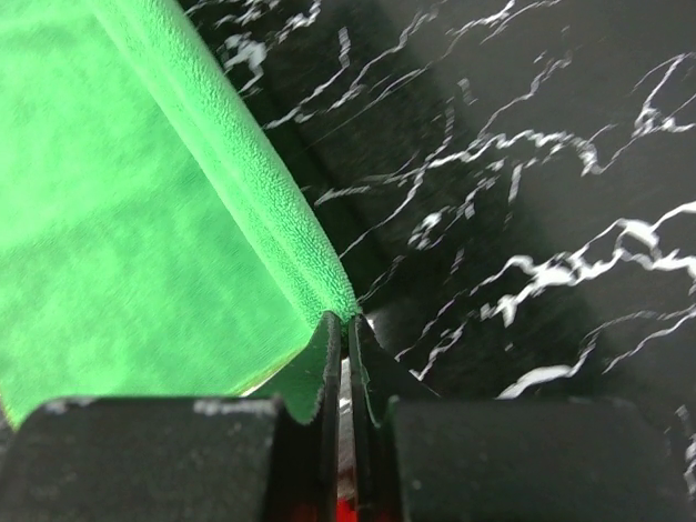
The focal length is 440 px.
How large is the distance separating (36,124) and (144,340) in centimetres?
13.9

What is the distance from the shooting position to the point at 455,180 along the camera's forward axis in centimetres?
21.9

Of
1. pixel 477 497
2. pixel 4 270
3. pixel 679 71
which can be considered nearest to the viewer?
pixel 477 497

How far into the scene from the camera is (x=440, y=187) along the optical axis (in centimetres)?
22.1

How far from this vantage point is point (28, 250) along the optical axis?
0.796 ft

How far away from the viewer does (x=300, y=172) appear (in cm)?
23.3

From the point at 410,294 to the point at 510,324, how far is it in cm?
5.1

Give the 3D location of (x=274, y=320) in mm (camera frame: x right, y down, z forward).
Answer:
(-38, 31, 226)

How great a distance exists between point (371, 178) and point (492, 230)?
6.7cm

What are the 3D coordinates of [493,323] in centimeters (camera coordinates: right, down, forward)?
(7.2, 3.1, 21.4)

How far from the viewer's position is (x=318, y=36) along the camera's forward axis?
23.4 cm

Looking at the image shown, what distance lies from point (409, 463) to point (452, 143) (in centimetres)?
20.8

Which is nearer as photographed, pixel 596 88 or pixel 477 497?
pixel 477 497

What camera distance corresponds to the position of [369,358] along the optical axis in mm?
101

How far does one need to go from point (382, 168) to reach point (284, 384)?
0.525 feet

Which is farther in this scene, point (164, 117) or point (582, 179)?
point (164, 117)

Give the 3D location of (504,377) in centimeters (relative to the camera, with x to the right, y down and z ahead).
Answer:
(7.7, 5.7, 21.2)

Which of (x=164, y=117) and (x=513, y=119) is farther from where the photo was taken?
(x=164, y=117)

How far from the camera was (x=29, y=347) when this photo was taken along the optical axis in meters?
0.248

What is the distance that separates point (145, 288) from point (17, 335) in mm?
83

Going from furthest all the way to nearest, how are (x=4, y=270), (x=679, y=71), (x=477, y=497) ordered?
(x=4, y=270) → (x=679, y=71) → (x=477, y=497)

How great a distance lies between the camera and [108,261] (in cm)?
24.6

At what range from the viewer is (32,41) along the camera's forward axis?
0.825 ft
